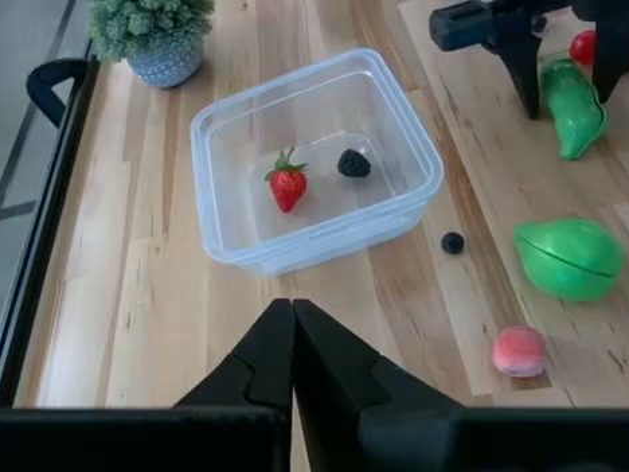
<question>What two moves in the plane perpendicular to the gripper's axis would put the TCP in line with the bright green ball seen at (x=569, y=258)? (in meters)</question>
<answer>The gripper should go 0.163 m to the right and 0.034 m down.</answer>
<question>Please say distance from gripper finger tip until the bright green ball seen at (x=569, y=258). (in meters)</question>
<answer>0.210 m from the fingertips.</answer>
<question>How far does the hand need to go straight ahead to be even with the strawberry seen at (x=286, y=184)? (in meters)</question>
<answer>I'd say 0.256 m.</answer>
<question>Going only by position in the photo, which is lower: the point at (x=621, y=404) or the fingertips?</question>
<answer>The point at (x=621, y=404) is lower in the photo.</answer>
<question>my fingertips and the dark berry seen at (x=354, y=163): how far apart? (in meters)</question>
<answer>It measures 0.273 m.</answer>
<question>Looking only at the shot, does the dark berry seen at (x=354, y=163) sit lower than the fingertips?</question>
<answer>No.</answer>
